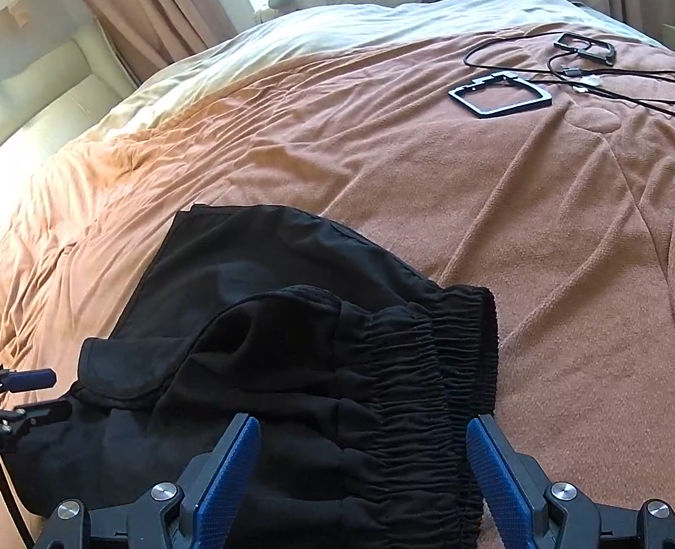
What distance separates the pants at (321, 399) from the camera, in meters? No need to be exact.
0.15 meters
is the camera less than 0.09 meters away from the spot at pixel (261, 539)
No
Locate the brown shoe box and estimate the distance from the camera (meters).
Brown shoe box not found
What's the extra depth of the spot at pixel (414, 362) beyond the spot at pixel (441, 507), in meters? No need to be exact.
0.04 meters
